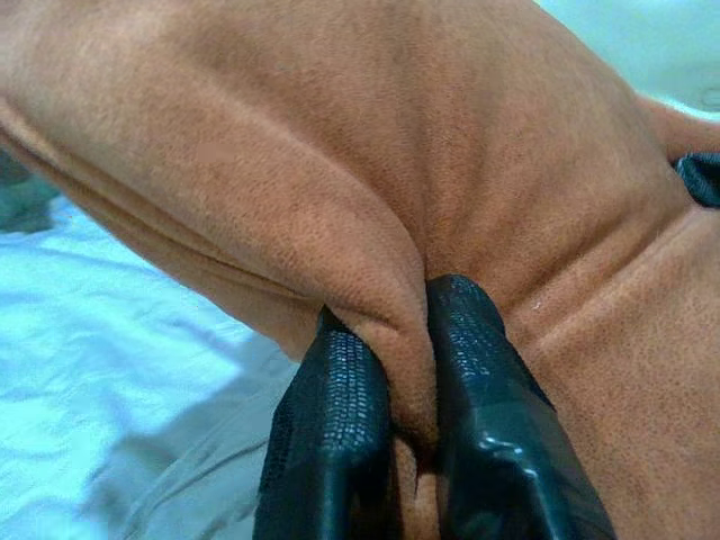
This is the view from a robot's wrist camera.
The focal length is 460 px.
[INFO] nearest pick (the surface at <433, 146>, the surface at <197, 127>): The surface at <197, 127>
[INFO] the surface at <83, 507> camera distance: 36.2 centimeters
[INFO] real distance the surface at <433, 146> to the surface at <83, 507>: 41.9 centimeters
